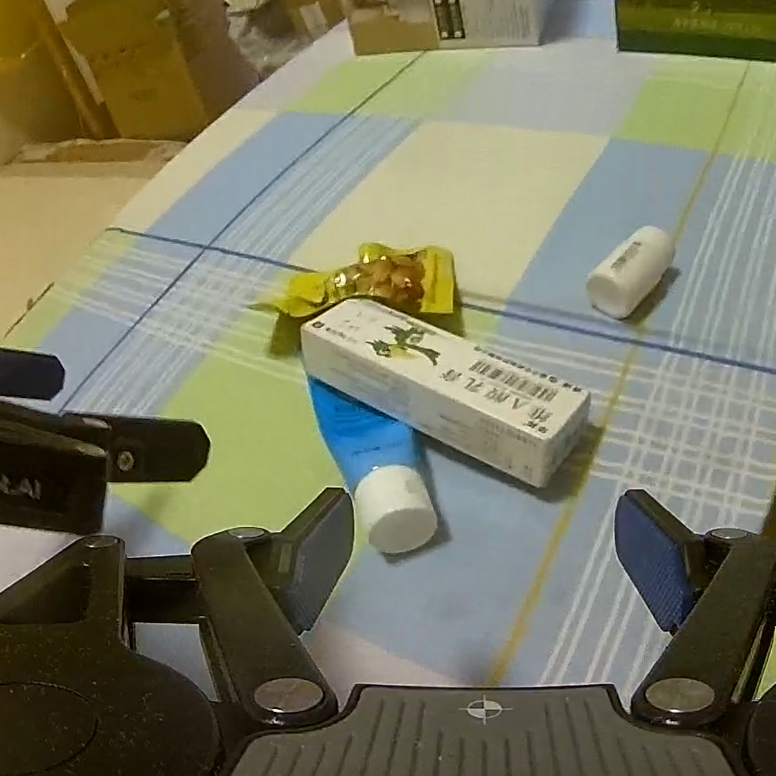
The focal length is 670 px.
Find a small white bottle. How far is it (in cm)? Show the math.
Pixel: (636, 267)
Endpoints: (612, 252), (650, 290)
Span in the image = sqrt((650 - 612)^2 + (290 - 252)^2) = 54 px
True span: about 2.7 cm
Distance = focal length * true span / span in the image = 670 * 2.7 / 54 = 33.5 cm
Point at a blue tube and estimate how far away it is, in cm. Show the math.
Pixel: (373, 448)
Endpoints: (341, 471), (416, 441)
Span in the image = sqrt((416 - 341)^2 + (471 - 441)^2) = 81 px
True span: about 3.3 cm
Distance = focal length * true span / span in the image = 670 * 3.3 / 81 = 27.3 cm
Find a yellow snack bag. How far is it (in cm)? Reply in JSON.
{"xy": [407, 279], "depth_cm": 34.1}
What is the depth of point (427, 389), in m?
0.27
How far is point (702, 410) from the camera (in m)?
0.28
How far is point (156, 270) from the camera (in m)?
0.42
